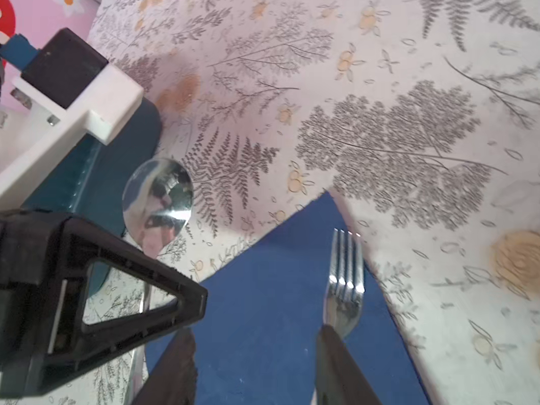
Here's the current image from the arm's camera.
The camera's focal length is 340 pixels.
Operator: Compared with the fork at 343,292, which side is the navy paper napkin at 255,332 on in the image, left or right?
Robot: left
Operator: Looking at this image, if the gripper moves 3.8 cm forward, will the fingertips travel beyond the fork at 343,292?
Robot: No
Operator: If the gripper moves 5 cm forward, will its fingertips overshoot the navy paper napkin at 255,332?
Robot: No
